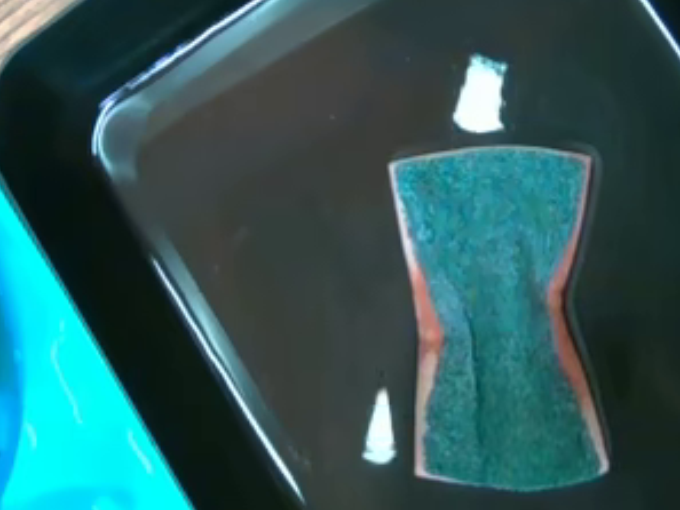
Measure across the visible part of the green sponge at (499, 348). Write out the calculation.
Actual size ≈ 10.1 cm
Edge pixels: (490, 150), (506, 490)
Size in pixels = sqrt((506 - 490)^2 + (490 - 150)^2) = 340 px
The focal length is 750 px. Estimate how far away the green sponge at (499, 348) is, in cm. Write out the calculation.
Distance from the camera = focal length * actual size / size in pixels = 750 * 10.1 / 340 = 22.3 cm
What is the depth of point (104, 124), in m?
0.24
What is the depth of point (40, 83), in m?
0.21
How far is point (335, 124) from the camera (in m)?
0.23
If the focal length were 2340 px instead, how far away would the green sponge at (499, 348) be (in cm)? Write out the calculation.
Distance from the camera = focal length * actual size / size in pixels = 2340 * 10.1 / 340 = 69.5 cm
